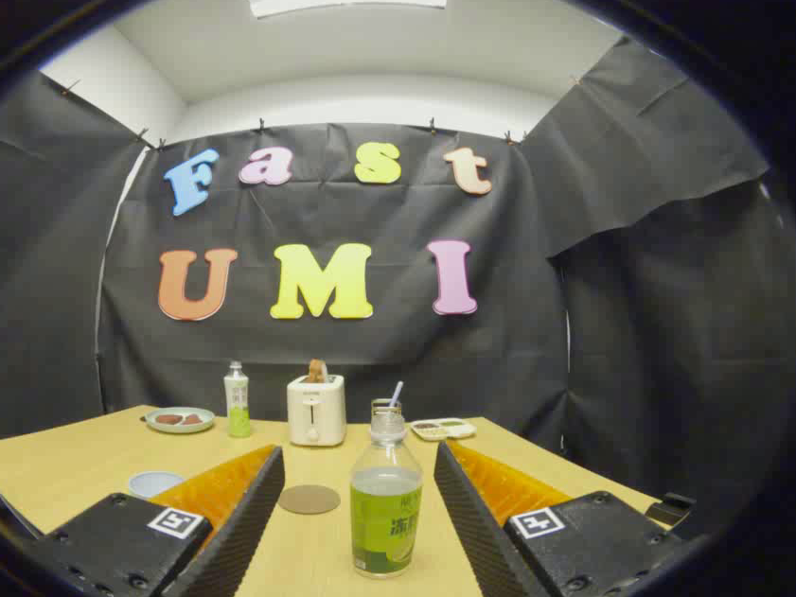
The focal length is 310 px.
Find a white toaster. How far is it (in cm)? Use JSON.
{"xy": [316, 410], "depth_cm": 65.9}
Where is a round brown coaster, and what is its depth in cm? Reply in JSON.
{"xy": [309, 499], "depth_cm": 38.3}
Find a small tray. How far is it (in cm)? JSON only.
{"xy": [443, 428], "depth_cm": 73.7}
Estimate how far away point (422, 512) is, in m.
0.345
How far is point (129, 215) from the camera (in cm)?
94.5
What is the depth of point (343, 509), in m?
0.359
